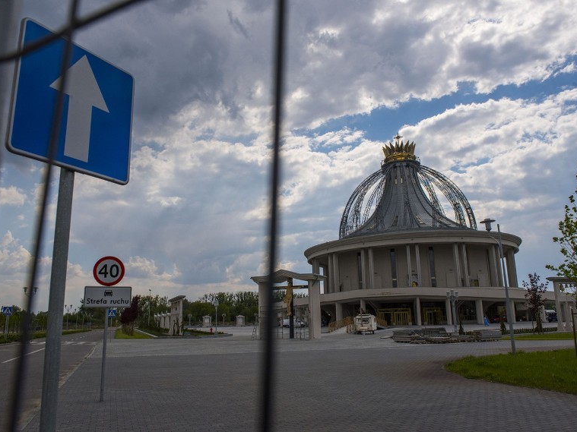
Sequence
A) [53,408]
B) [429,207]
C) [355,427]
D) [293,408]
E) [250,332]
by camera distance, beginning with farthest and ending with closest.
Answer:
[429,207] > [250,332] > [293,408] > [355,427] > [53,408]

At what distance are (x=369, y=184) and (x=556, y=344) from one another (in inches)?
1620

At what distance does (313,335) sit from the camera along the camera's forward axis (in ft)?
111

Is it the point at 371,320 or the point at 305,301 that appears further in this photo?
the point at 305,301

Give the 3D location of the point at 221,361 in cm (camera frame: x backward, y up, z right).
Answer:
(-1794, -554, -254)

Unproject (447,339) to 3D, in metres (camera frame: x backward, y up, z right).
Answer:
(-27.76, -7.23, 9.27)

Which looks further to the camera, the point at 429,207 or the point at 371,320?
the point at 429,207

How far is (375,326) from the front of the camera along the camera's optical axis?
4277cm

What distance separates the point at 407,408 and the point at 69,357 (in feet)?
57.6

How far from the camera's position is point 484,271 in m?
60.5

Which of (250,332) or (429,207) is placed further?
(429,207)

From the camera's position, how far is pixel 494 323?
2290 inches

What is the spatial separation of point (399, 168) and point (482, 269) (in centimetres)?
1721

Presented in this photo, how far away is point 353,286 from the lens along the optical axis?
6250 cm

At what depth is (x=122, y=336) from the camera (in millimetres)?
46985

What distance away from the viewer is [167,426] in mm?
7099

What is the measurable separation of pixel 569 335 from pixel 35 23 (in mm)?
39102

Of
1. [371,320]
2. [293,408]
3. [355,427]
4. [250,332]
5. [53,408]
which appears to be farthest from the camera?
[250,332]

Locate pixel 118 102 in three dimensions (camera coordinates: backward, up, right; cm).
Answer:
(-311, 75, -112)

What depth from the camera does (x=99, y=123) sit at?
9.83 ft

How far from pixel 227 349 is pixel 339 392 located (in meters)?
15.7

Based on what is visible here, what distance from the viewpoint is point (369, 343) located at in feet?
94.3

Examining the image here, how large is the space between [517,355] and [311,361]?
276 inches
